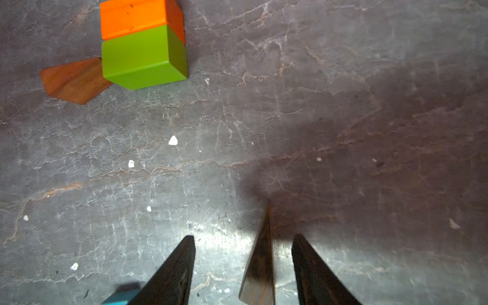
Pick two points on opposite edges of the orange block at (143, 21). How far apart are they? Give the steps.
Real span ~ 6.6 cm
Edges: (101, 21), (183, 21)
Span in pixels = 183 - 101 = 82 px
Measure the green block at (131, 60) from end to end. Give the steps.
Real span ~ 6.8 cm
Edges: (102, 66), (185, 50)
Span in pixels = sqrt((185 - 102)**2 + (66 - 50)**2) = 85 px
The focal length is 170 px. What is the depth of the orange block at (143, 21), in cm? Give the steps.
Depth = focal length * real span / span in pixels = 170 * 6.6 / 82 = 13.7 cm
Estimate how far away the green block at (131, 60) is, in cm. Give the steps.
Depth = focal length * real span / span in pixels = 170 * 6.8 / 85 = 13.6 cm
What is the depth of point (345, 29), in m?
0.13
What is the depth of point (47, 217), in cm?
18.1
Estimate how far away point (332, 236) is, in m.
0.13
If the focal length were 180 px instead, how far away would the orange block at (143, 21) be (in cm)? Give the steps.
Depth = focal length * real span / span in pixels = 180 * 6.6 / 82 = 14.5 cm
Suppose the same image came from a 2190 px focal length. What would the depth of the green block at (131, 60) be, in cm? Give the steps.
Depth = focal length * real span / span in pixels = 2190 * 6.8 / 85 = 175.2 cm
